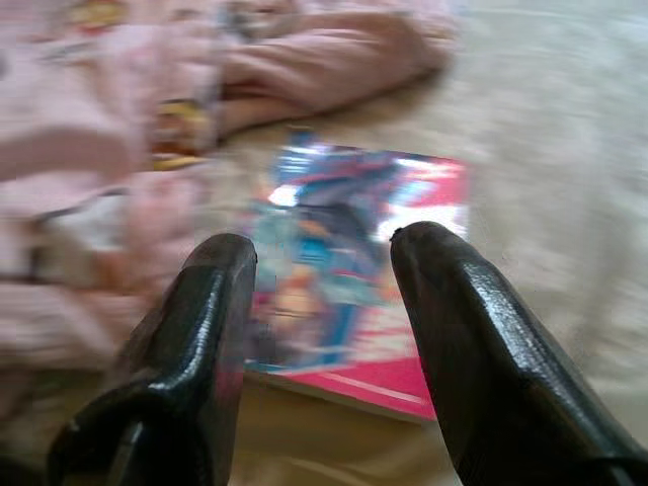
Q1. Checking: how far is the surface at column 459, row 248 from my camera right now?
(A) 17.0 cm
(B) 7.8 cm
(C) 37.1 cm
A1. (B) 7.8 cm

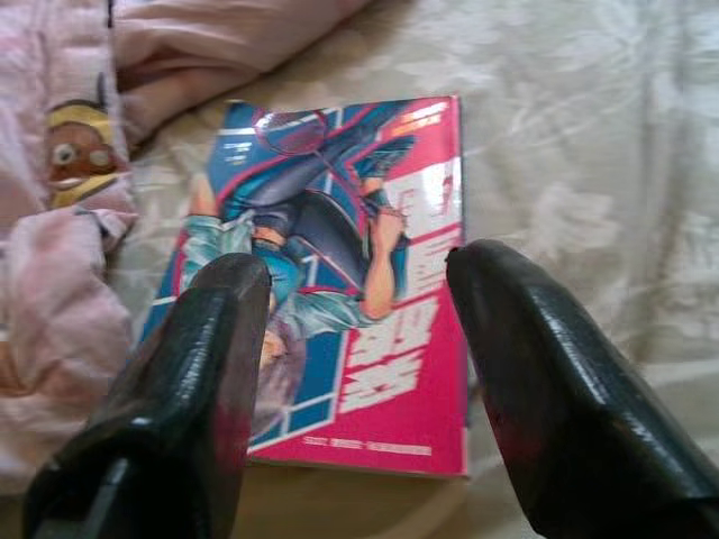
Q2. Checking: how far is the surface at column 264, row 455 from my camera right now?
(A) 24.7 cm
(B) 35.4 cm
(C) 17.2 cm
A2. (C) 17.2 cm

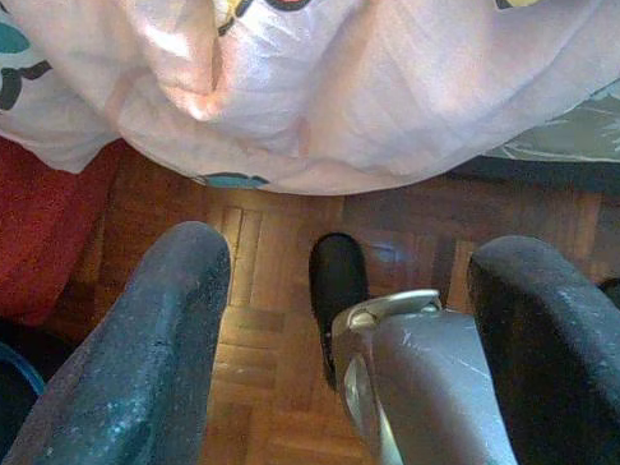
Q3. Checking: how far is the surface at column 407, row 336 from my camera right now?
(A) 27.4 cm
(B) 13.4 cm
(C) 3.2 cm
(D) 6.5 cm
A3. (A) 27.4 cm

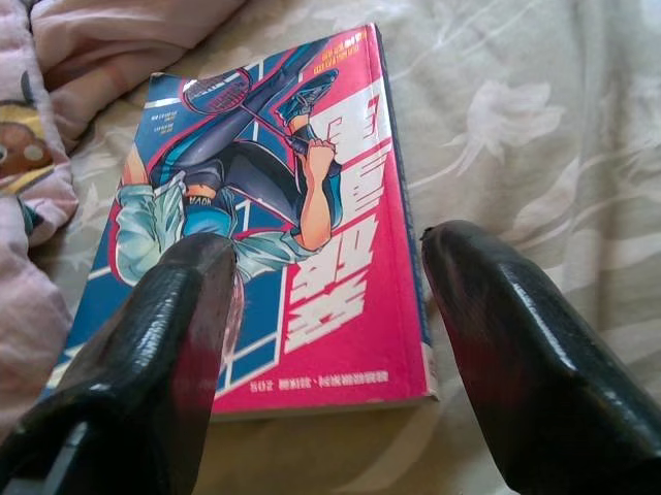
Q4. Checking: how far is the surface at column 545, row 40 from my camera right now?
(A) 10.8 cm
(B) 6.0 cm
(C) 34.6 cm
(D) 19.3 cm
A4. (D) 19.3 cm

